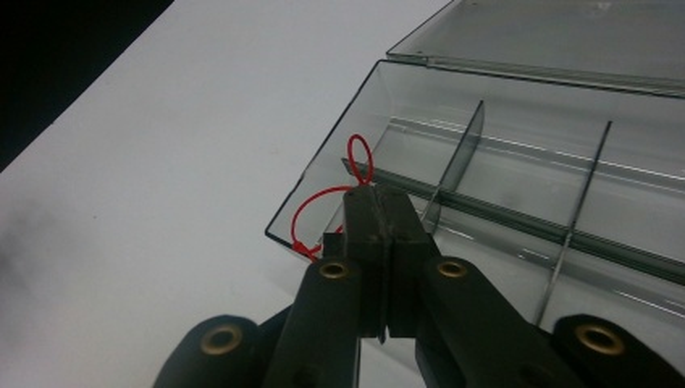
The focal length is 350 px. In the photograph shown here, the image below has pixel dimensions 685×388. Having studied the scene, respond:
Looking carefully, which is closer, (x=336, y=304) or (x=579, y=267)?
(x=336, y=304)

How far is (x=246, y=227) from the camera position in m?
0.237

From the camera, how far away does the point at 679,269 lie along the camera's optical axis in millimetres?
140

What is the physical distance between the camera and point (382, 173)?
0.208m

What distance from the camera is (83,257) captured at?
282 mm

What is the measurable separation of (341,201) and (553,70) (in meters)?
0.128

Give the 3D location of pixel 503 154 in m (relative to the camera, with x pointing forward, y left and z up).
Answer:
(0.195, -0.090, 0.022)

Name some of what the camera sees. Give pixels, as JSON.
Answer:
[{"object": "clear compartment box", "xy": [517, 146]}]

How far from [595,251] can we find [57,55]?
23.57 inches

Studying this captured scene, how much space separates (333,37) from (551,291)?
0.263 m

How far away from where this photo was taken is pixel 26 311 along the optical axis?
272 mm

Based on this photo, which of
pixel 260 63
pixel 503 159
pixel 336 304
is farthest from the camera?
pixel 260 63

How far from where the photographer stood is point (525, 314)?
0.154m

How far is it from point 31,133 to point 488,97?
1.716 ft

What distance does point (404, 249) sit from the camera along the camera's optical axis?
0.253 feet

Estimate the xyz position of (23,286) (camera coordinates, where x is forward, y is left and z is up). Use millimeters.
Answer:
(289, 264, -77)

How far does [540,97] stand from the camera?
8.03 inches

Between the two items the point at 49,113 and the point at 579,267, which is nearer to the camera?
the point at 579,267
